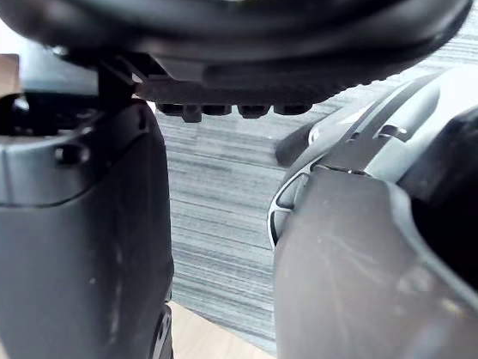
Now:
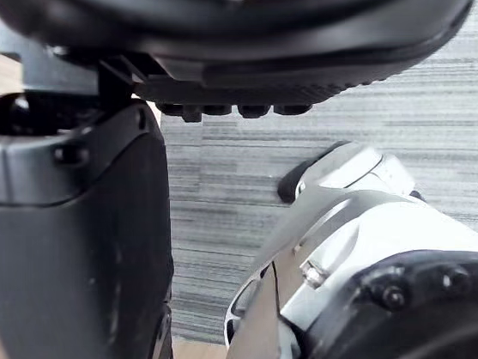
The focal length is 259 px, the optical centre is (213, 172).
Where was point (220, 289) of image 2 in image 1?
[206, 241]
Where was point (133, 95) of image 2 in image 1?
on the gripper
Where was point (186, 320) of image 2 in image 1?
hidden
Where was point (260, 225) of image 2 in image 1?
[253, 185]
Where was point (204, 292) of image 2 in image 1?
[190, 243]
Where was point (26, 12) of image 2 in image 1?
on the gripper
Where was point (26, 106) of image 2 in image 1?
on the gripper
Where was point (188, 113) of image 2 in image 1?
on the gripper
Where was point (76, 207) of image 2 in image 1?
on the gripper
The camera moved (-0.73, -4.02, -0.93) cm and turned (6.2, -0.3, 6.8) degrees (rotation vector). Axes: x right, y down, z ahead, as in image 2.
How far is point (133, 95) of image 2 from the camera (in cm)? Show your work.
Match in image 1: it moves with the camera, so can't triangulate
Depth by eye ≈ 7.1 cm
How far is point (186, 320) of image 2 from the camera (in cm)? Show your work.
Match in image 1: hidden, so can't triangulate
Depth by eye ≈ 61.4 cm
